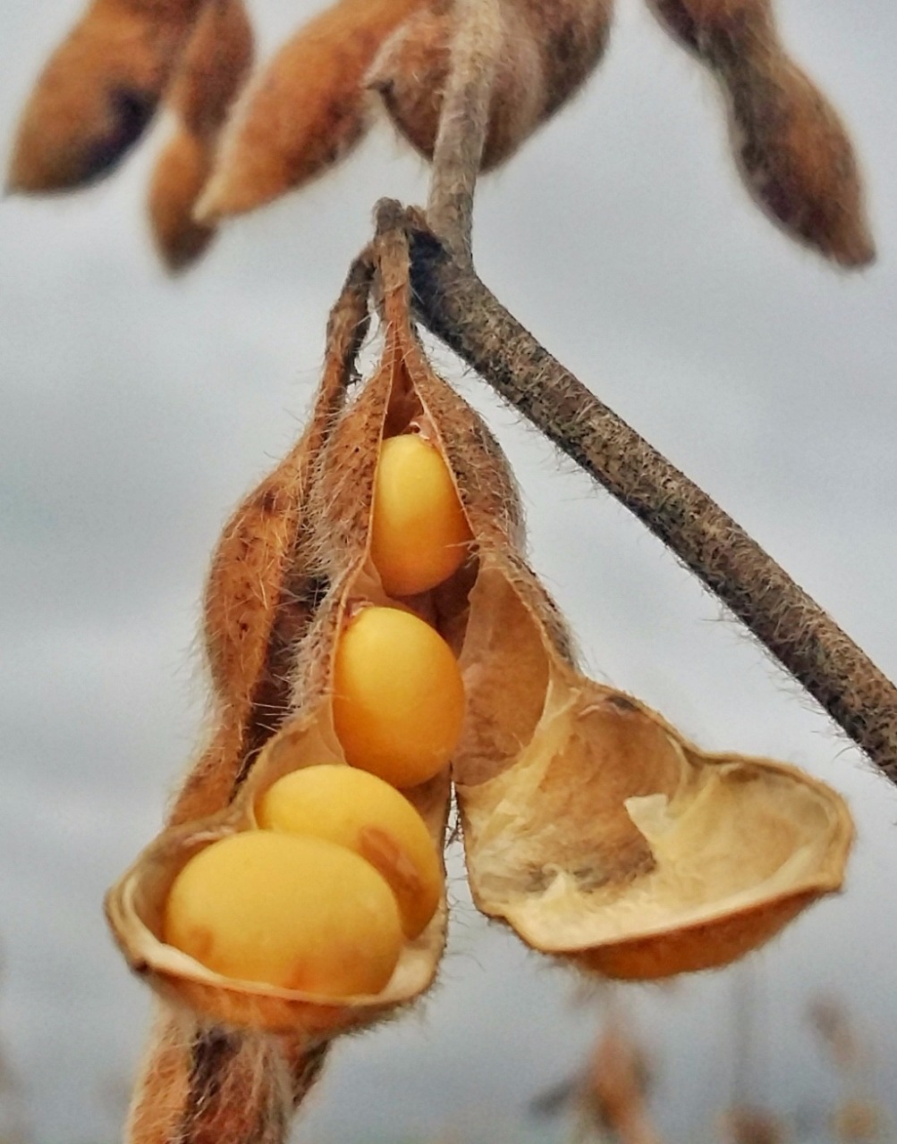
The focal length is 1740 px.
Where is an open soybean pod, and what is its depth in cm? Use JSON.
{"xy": [296, 743], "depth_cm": 6.6}
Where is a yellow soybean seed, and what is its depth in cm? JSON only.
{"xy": [286, 915], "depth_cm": 5.5}
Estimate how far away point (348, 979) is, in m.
0.06
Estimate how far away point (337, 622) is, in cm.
7.0
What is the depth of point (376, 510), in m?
0.07
